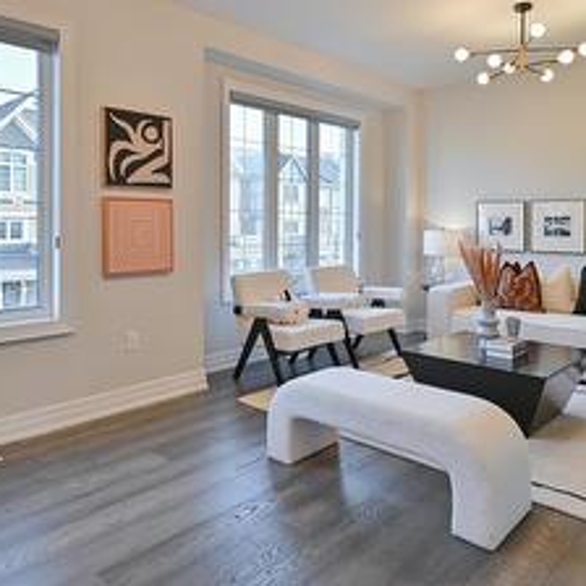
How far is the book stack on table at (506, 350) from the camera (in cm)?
328.0
